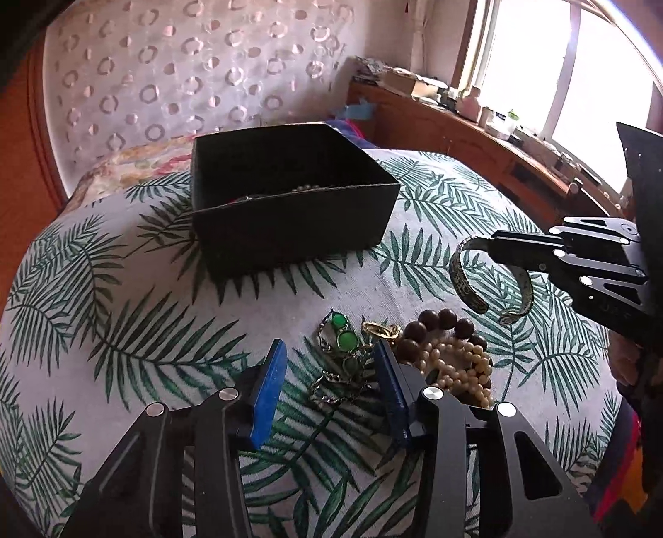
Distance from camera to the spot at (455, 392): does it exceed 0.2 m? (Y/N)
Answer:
N
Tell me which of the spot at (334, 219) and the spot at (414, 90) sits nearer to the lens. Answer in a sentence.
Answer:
The closer one is the spot at (334, 219).
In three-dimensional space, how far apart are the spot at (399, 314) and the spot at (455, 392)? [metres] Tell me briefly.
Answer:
Just about 0.060 m.
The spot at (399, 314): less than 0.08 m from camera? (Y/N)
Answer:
N
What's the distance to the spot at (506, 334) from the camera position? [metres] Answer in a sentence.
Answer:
I'd estimate 0.156 m.
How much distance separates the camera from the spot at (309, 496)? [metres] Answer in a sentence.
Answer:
It's roughly 0.084 m from the lens.
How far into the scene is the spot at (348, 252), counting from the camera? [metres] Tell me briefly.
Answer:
Approximately 0.186 m.
